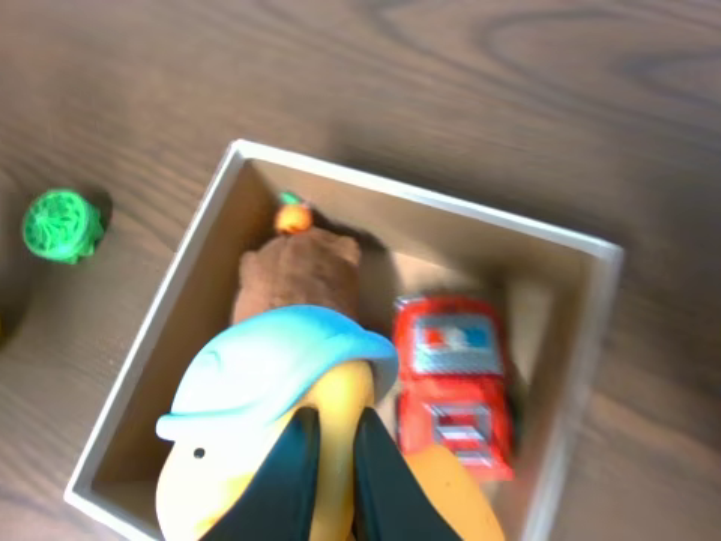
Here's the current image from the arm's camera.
As seen in the photo, which lies farther from the camera: the spot at pixel (x=442, y=101) or the spot at pixel (x=119, y=508)? Answer in a sentence.
=> Between the spot at pixel (x=442, y=101) and the spot at pixel (x=119, y=508), the more distant from the lens is the spot at pixel (x=442, y=101).
As seen in the photo, which lies farther from the camera: the spot at pixel (x=562, y=99) or the spot at pixel (x=648, y=325)? Answer in a sentence.
=> Between the spot at pixel (x=562, y=99) and the spot at pixel (x=648, y=325), the more distant from the lens is the spot at pixel (x=562, y=99).
As seen in the photo, which lies farther from the camera: the spot at pixel (x=260, y=239) or the spot at pixel (x=197, y=44)? Answer in a sentence.
=> Between the spot at pixel (x=260, y=239) and the spot at pixel (x=197, y=44), the more distant from the lens is the spot at pixel (x=197, y=44).
